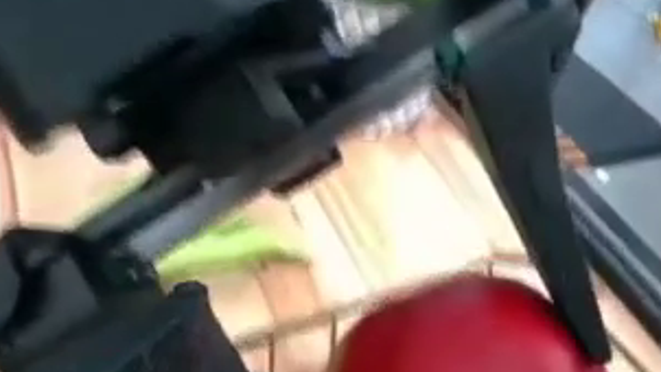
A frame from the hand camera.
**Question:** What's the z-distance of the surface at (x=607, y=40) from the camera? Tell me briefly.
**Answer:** I'd say 110.4in.

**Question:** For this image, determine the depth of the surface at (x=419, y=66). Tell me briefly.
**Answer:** Roughly 6.7in from the viewpoint.

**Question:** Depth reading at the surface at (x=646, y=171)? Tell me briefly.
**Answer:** Close to 82.6in.

